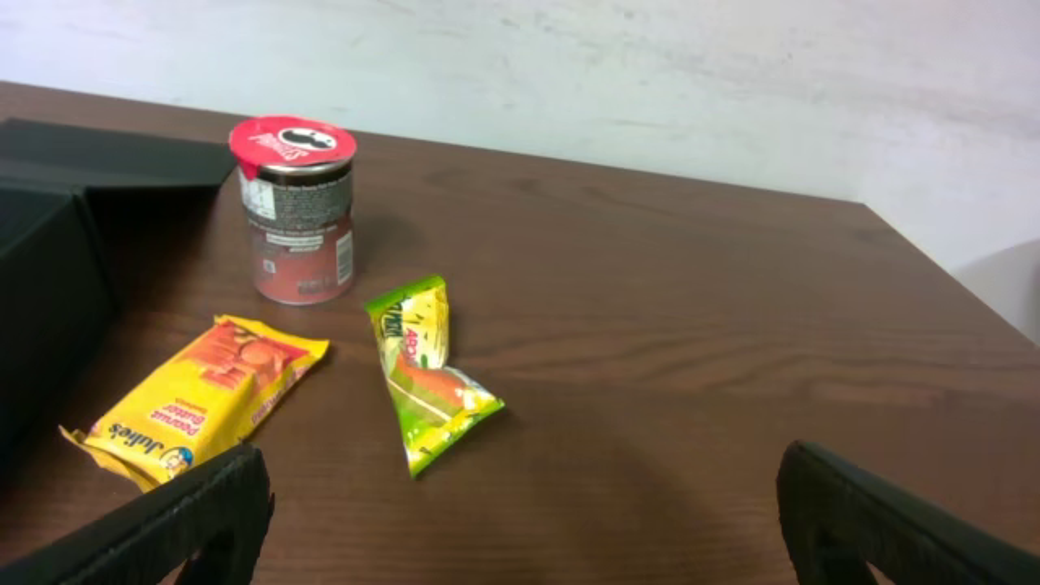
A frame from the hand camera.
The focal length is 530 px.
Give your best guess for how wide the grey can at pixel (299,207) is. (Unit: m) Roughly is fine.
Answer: ~0.06 meters.
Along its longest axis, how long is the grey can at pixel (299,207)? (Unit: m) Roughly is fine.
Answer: ~0.12 meters.
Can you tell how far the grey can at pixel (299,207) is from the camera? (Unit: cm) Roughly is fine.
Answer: ~30 centimeters.
